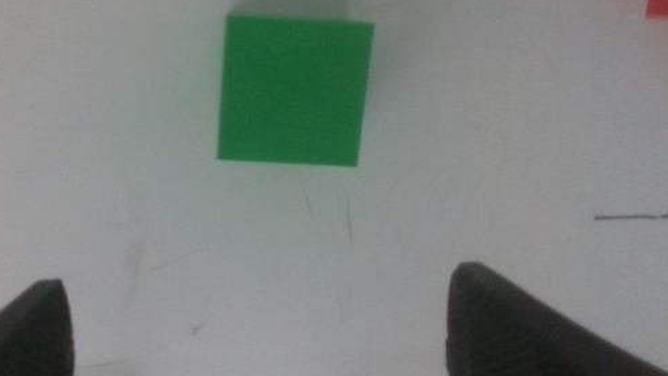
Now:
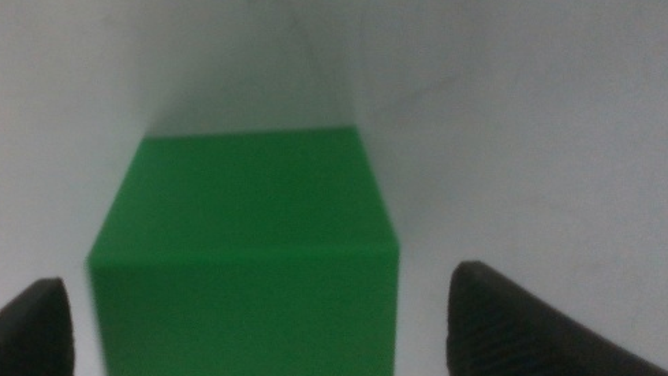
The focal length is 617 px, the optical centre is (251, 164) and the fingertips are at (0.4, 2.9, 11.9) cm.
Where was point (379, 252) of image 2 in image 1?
[360, 23]
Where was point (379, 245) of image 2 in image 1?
[360, 20]
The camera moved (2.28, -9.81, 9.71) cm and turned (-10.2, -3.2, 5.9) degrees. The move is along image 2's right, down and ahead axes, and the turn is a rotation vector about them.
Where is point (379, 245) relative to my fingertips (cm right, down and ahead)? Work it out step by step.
Match in image 1: (360, 20)
Lens distortion: small
Corrected for the turn = (360, 20) rotated by (10.2, 3.2, -5.9) degrees = (381, -118)
Parallax in y = -118 − 245 = -363 px
Pixels from centre = -118 − 164 = -282 px
Depth = (focal length × move down − pixels from centre × move ahead) / parallax = (617 × (-9.81) − (-282) × 9.71) / (-363) = (-6052.77 − (-2738.22)) / (-363) = -3314.55 / (-363) = 9.1 cm
Right of the camera = (x − centre x) × depth / focal length = (379 − 251) × 9.1 / 617 = 1.9 cm
Down from the camera = (y − centre y) × depth / focal length = (245 − 164) × 9.1 / 617 = 1.2 cm
Offset = (right, down, depth) − fingertips = (1.9, 1.2, 9.1) − (0.4, 2.9, 11.9) = (1.5, -1.7, -2.8) cm
Between the fingers? no
